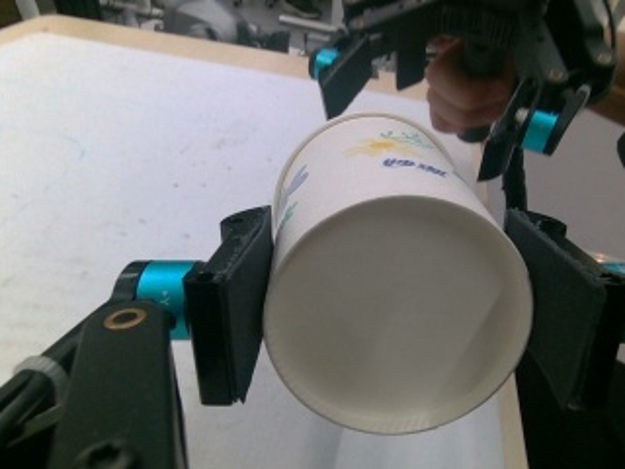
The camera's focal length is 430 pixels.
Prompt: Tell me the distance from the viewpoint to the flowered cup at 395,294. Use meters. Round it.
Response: 0.08 m or so.

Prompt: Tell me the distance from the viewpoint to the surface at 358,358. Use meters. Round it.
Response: 0.09 m or so.

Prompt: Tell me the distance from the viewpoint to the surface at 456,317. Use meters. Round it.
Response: 0.08 m or so.

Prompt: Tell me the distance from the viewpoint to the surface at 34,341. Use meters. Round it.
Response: 0.22 m or so.

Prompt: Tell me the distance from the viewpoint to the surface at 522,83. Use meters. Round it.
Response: 0.17 m or so.

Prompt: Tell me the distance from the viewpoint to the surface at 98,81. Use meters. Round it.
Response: 0.43 m or so.

